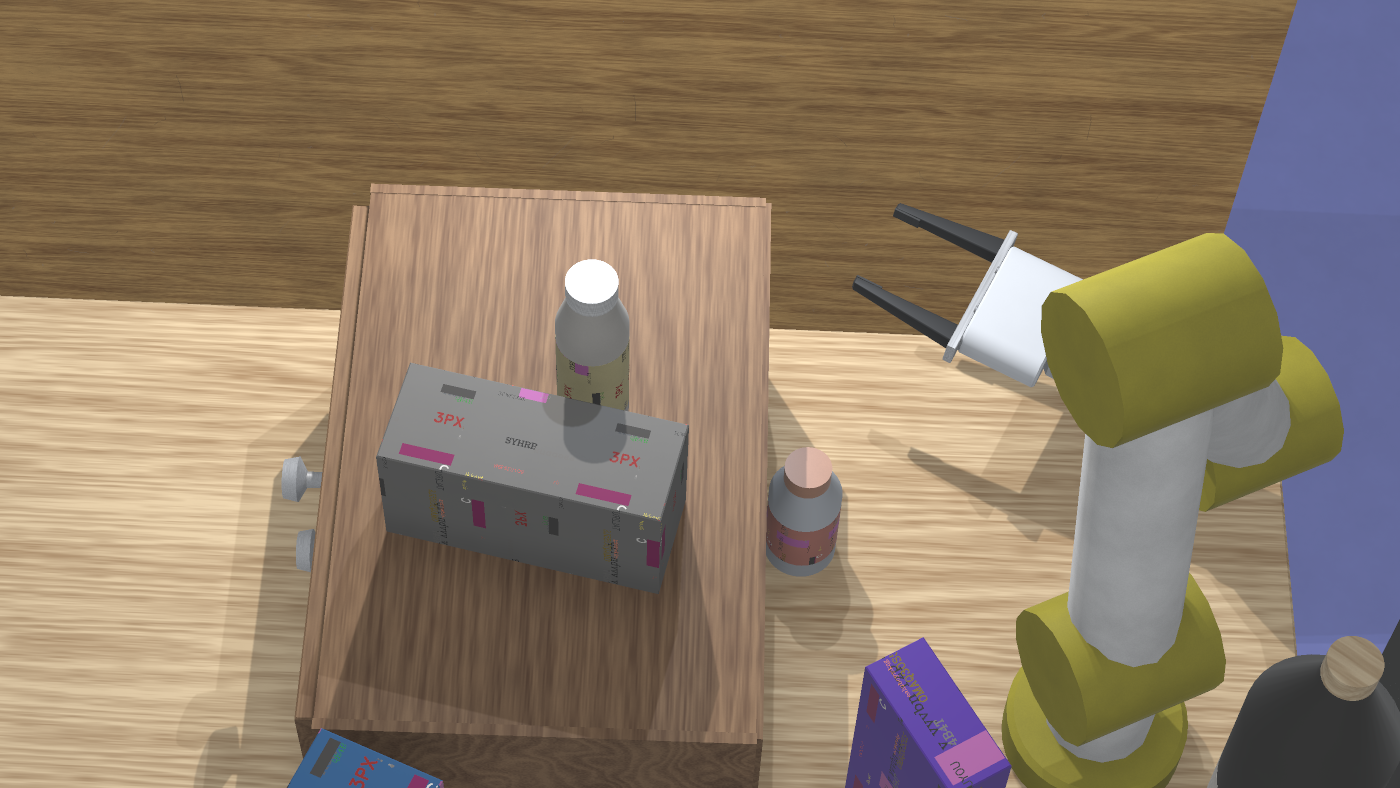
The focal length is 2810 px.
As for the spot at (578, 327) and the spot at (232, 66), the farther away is the spot at (232, 66).
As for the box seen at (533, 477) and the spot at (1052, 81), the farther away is the spot at (1052, 81).
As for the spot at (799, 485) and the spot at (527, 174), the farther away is the spot at (527, 174).
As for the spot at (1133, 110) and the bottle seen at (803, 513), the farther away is the spot at (1133, 110).
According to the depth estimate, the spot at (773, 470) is 1.88 m from the camera.
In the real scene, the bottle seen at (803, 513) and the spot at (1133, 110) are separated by 0.47 m, point to point.
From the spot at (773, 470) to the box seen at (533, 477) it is 0.35 m.
